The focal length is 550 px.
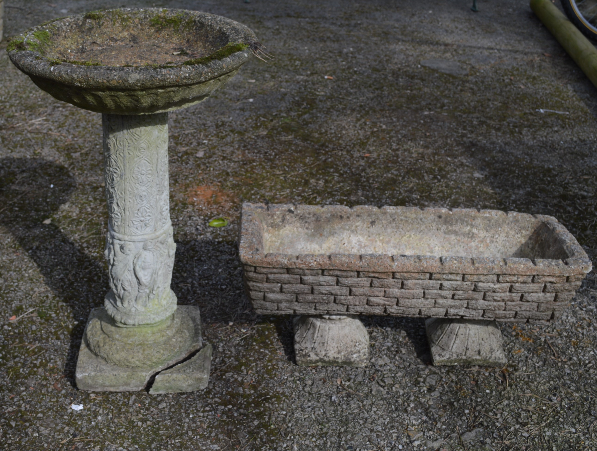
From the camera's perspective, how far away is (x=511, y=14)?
31.7 ft

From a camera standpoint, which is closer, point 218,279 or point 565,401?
point 565,401

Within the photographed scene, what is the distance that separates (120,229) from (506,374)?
2.45 metres

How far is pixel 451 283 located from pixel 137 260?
5.58ft

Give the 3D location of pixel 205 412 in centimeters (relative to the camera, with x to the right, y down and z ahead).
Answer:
(-52, 104, 305)

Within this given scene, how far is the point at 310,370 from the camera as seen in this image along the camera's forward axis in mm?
3352

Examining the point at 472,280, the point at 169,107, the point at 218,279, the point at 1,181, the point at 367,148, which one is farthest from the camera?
the point at 367,148

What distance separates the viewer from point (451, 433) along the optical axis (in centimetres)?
303

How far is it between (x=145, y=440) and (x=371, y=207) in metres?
1.92

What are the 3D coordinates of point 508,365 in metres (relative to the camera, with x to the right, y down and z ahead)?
(1.33, 0.89, 3.47)

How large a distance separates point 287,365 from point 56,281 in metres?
1.77

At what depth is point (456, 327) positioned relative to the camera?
3.39 metres

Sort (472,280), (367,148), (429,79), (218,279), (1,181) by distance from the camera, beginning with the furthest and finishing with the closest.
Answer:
(429,79) > (367,148) > (1,181) > (218,279) > (472,280)

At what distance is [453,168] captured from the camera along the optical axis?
5441mm

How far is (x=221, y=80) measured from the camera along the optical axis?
246cm

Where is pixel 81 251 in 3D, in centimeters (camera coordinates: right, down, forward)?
(-163, 20, 413)

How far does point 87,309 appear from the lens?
3.68m

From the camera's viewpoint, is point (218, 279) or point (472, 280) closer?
point (472, 280)

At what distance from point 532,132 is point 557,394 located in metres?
3.66

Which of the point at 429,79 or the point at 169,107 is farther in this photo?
the point at 429,79

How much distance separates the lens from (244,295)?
12.7 ft

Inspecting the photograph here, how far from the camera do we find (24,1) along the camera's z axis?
28.5 feet

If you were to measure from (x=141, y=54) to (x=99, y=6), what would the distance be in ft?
21.7
